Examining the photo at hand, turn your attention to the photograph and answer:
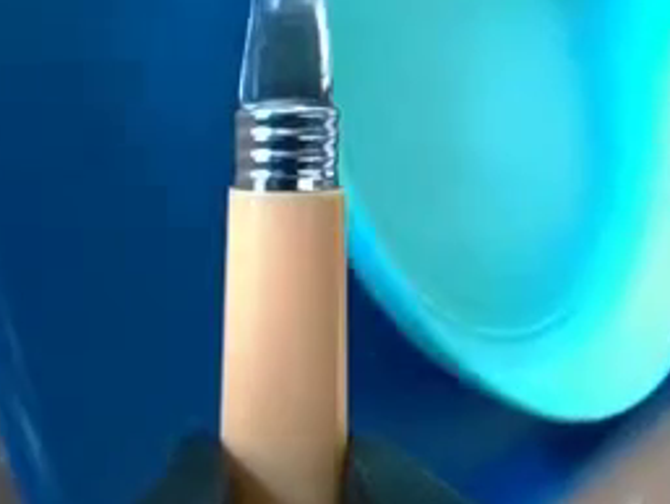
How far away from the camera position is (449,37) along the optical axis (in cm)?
34.5

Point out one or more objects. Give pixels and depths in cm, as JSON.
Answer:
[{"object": "spoon", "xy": [285, 244], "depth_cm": 9.4}]

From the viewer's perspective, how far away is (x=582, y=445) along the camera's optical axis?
346mm

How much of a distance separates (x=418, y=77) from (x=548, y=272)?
0.321 ft

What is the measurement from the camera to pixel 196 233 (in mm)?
247

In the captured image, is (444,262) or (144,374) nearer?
(144,374)

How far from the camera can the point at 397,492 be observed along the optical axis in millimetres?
87

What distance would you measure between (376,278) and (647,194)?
19.9 centimetres

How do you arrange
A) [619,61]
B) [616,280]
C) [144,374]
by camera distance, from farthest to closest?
[619,61] → [616,280] → [144,374]

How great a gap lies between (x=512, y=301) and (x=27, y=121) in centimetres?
20.0

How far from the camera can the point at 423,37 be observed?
1.092 ft

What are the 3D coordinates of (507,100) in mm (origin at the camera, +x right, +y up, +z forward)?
(68, 61, 365)

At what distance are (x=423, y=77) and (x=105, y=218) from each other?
15.0 centimetres

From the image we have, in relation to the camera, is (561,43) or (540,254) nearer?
(540,254)

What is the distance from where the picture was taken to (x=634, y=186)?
40.0 cm

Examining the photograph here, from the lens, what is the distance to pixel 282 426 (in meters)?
0.096

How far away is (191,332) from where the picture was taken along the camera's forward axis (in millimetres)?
238

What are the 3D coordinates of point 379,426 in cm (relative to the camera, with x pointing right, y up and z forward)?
(1.4, -5.9, 28.3)
